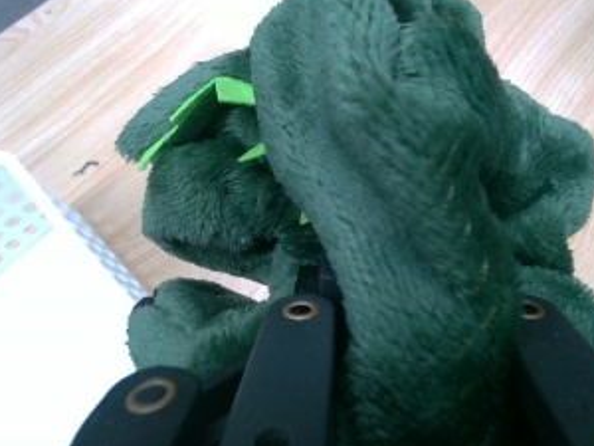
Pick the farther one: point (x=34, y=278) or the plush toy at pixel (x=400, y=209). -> point (x=34, y=278)
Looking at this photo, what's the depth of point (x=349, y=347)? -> approx. 0.074 meters
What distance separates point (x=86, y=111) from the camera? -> approx. 0.366 meters
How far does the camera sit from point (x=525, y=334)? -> approx. 0.069 meters
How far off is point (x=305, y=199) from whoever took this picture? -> approx. 0.077 meters
